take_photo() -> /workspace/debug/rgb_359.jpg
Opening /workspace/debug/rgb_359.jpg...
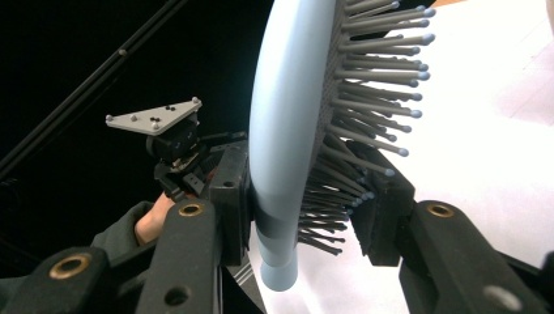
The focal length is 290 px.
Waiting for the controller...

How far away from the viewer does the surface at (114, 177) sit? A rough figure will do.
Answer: Somewhere near 42 inches.
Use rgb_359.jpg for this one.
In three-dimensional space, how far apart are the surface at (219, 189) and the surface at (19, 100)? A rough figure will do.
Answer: Somewhere around 45 inches.
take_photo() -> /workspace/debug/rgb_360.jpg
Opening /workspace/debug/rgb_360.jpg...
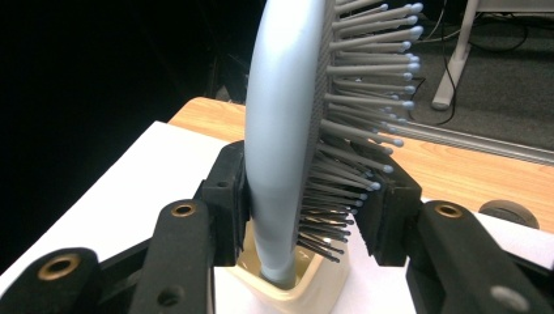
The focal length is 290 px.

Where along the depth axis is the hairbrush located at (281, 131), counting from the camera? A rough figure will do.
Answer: Somewhere near 3 inches.
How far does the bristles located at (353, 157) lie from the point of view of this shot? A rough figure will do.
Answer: Estimated at 3 inches.
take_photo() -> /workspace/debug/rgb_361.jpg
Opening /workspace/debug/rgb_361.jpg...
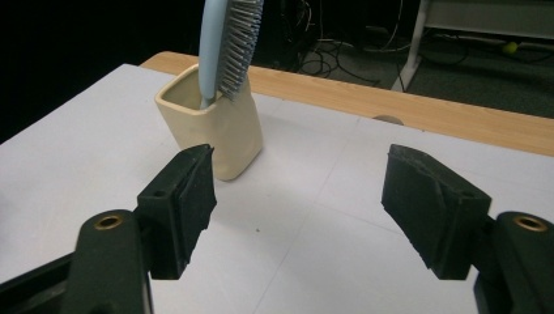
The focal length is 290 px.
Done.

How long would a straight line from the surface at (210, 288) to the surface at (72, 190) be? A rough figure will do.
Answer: It comes to 10 inches.
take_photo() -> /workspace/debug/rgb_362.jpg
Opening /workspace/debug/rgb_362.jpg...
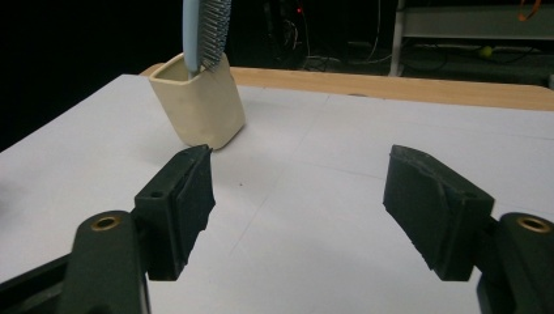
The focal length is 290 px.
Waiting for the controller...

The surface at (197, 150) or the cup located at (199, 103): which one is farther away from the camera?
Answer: the cup located at (199, 103)
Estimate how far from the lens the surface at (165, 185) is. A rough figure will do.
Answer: About 3 inches from the camera.
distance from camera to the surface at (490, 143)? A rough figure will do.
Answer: 12 inches, roughly.
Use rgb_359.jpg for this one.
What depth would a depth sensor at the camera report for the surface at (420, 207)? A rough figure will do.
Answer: 3 inches, roughly.
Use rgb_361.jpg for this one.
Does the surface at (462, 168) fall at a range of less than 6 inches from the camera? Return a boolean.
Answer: False
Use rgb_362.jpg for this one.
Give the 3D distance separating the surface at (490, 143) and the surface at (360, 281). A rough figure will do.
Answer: About 9 inches apart.
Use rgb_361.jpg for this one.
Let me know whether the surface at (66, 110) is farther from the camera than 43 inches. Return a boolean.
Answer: False
